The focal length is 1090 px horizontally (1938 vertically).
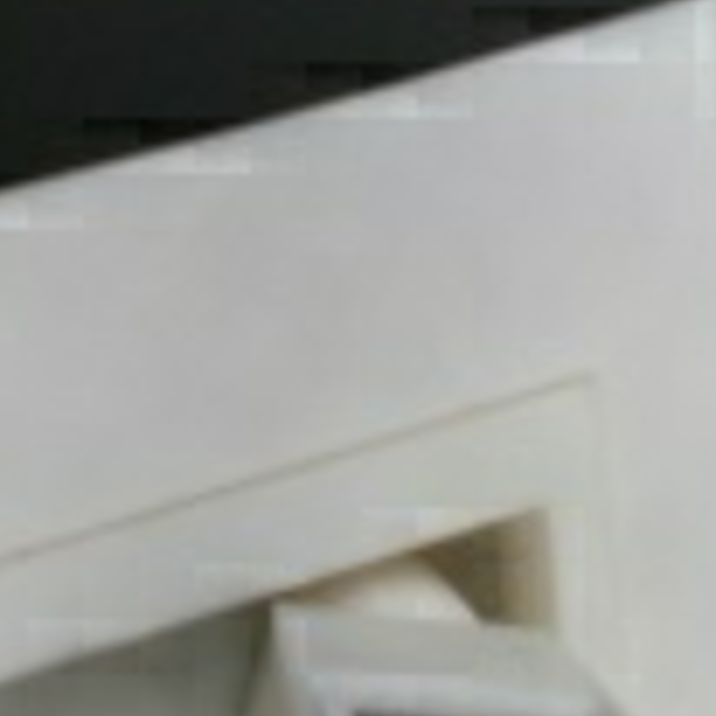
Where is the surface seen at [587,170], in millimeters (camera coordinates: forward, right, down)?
(114, 24, -11)

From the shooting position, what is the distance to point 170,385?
109 mm

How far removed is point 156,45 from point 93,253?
0.033 m

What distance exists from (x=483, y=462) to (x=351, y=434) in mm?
14

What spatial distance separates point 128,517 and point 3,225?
0.020 m

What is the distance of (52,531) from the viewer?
0.107 meters

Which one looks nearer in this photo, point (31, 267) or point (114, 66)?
point (31, 267)

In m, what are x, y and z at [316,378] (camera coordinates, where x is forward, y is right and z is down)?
(0.111, -0.004, 0.001)

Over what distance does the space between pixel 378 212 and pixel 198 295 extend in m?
0.019

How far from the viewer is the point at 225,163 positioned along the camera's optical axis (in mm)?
109

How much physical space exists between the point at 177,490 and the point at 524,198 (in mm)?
39

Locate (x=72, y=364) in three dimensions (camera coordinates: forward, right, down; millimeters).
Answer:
(107, -28, 0)

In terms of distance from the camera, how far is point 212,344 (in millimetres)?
109

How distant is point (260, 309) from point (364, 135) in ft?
0.047

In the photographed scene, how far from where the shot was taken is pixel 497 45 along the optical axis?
0.142m

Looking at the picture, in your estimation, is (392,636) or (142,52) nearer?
(392,636)

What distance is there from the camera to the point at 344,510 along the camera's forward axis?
0.111 meters

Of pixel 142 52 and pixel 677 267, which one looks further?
pixel 142 52

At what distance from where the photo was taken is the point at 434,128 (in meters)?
0.112

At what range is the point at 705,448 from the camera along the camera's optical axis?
0.116 m

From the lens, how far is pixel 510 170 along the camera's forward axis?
0.371 feet
